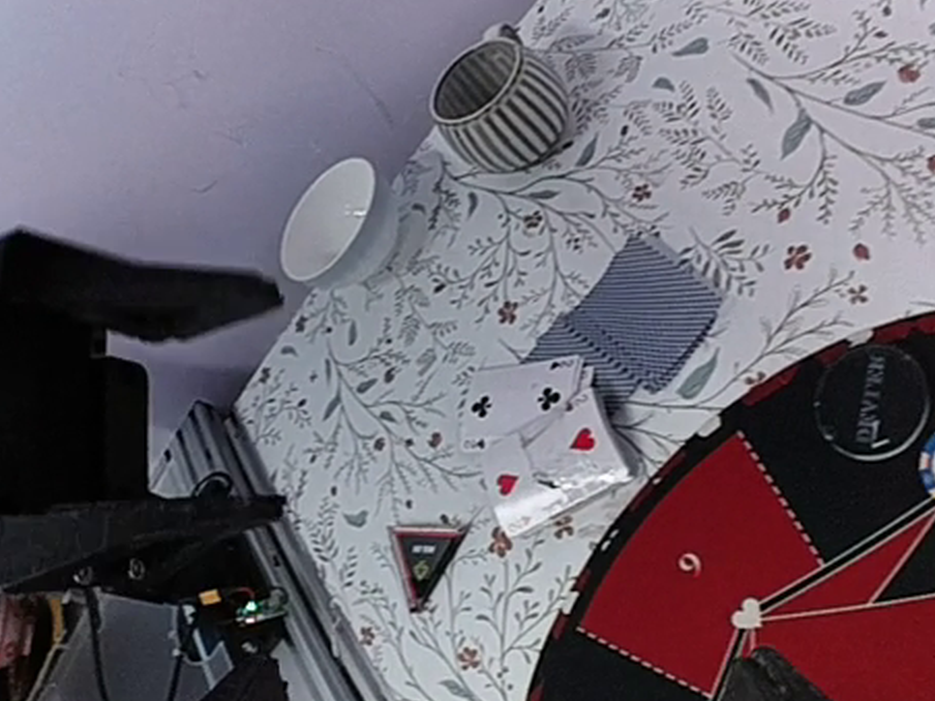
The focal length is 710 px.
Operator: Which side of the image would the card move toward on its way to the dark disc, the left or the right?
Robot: right
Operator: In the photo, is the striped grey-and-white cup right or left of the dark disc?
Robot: left
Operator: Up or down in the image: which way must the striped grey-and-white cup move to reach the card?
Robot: down
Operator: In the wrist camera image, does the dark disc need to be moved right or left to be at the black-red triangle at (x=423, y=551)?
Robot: left
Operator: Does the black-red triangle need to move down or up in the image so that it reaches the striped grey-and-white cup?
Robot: up
